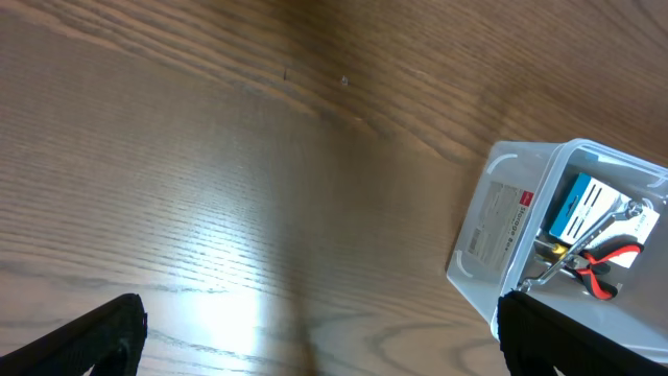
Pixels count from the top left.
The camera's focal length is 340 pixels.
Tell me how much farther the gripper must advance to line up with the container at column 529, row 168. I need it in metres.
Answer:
about 0.207 m
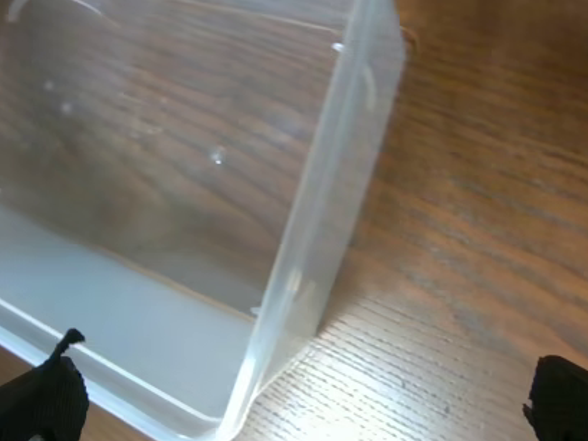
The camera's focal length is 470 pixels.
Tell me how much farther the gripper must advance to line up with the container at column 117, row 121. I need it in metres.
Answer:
about 0.218 m
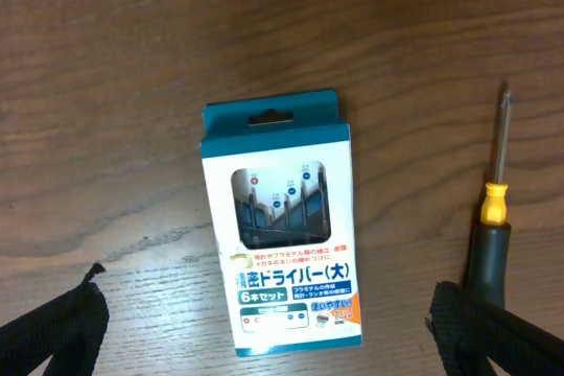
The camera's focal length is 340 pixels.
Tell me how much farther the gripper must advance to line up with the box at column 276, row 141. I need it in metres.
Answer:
about 0.093 m
